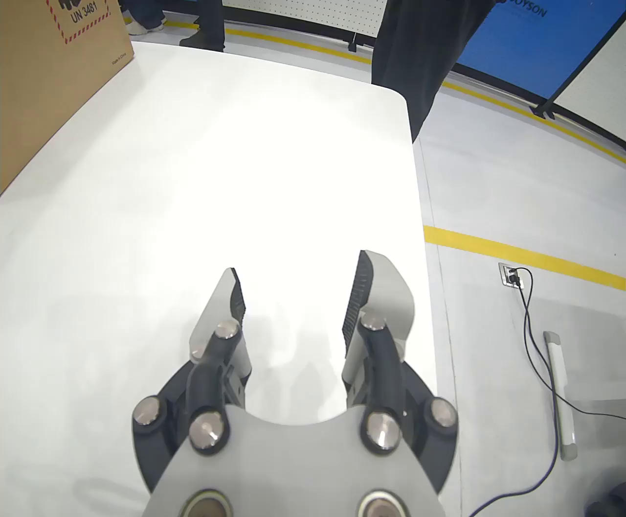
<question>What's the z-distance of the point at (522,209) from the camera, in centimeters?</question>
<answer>135.5 centimeters from the camera.</answer>
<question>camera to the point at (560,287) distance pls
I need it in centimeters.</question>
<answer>Maybe 116.8 centimeters.</answer>
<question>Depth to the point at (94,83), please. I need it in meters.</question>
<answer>It's about 0.282 meters away.</answer>
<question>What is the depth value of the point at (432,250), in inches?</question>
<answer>The depth is 44.2 inches.</answer>
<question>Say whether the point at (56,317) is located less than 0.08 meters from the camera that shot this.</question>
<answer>No</answer>
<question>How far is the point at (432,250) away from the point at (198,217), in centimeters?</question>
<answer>Around 114.2 centimeters, point to point.</answer>
